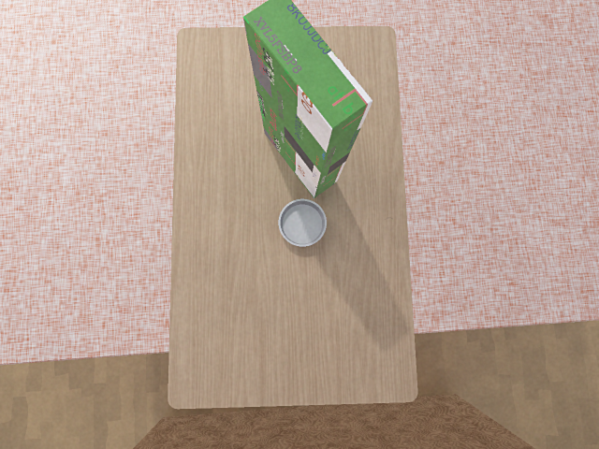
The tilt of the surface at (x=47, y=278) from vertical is 90°.
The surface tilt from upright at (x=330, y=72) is 90°.
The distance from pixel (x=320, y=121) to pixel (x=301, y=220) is 24.0 cm.
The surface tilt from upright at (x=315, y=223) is 90°.
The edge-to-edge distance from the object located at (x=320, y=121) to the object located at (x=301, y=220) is 0.8 cm.
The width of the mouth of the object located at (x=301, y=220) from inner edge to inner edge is 5.9 cm.
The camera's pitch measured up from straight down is 8°.
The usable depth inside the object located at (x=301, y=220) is 1.3 cm.
